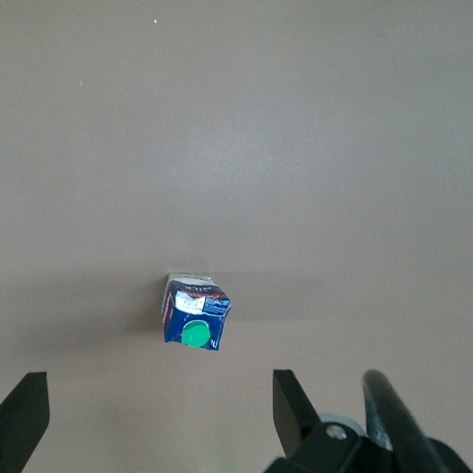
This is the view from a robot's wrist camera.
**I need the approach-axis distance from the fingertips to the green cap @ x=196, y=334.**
27.6 centimetres.

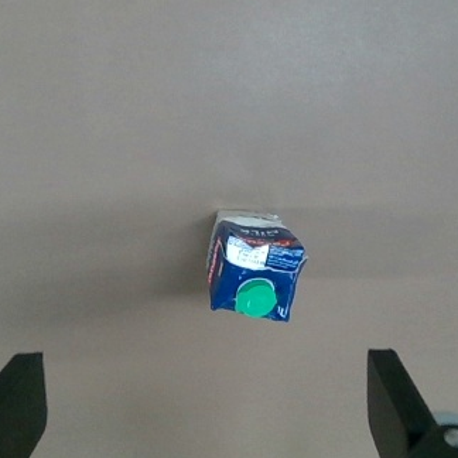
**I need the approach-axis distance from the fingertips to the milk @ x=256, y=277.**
27.7 centimetres.

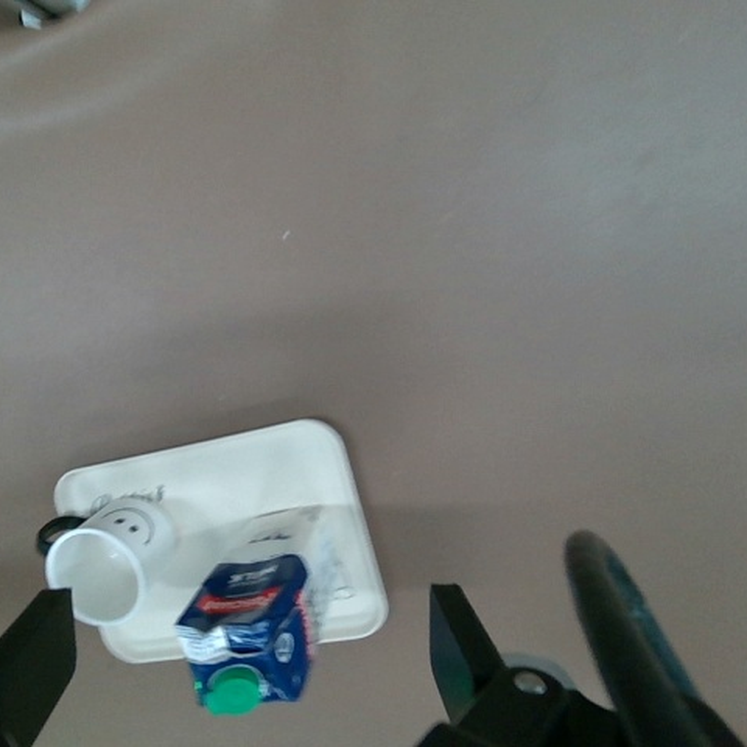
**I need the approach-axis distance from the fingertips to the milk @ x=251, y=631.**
19.7 centimetres.

